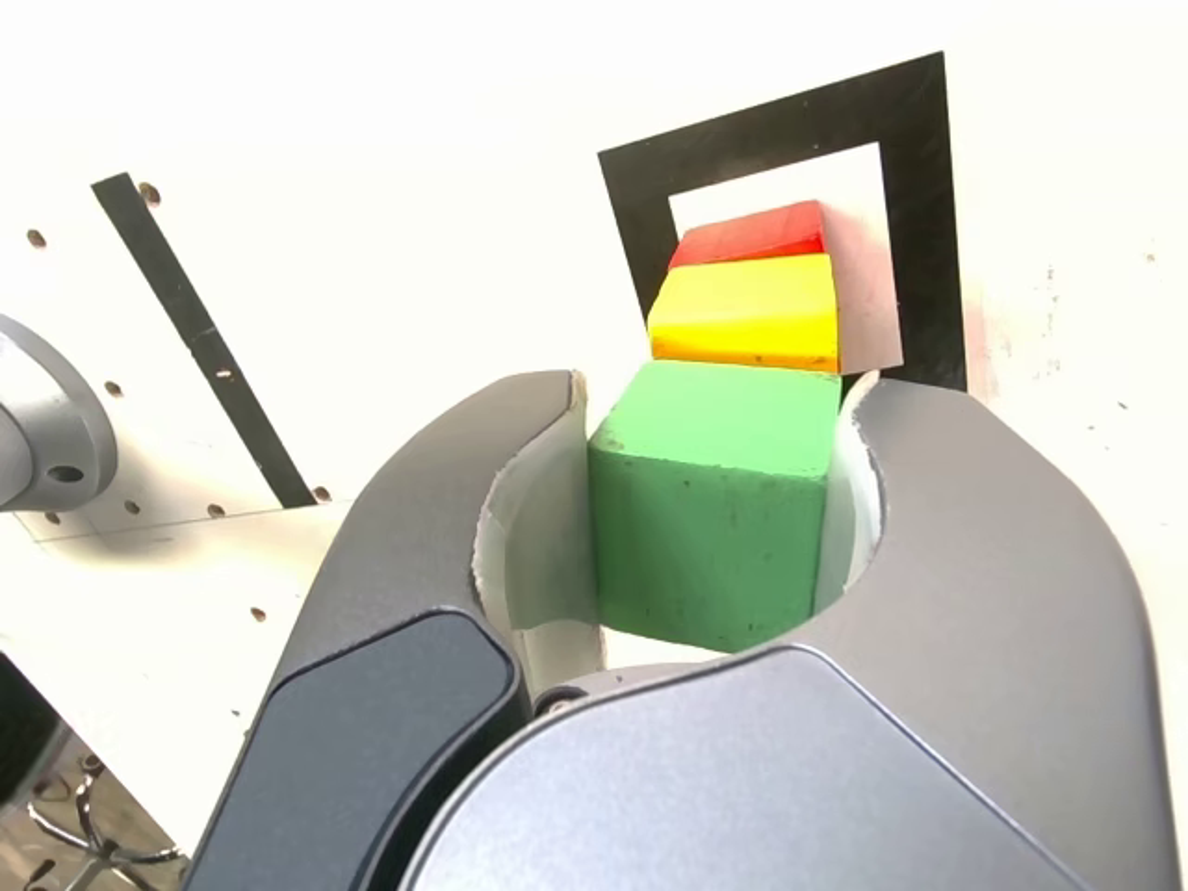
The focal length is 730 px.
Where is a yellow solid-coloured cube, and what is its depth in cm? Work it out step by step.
Location: (748, 310)
Endpoints: (650, 313), (836, 313)
Apparent size = 836 - 650 = 186 px
Real size ≈ 4.0 cm
Depth = focal length * real size / apparent size = 730 * 4.0 / 186 = 15.7 cm
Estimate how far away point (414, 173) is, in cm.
23.9
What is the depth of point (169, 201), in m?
0.265
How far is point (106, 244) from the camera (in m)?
0.281
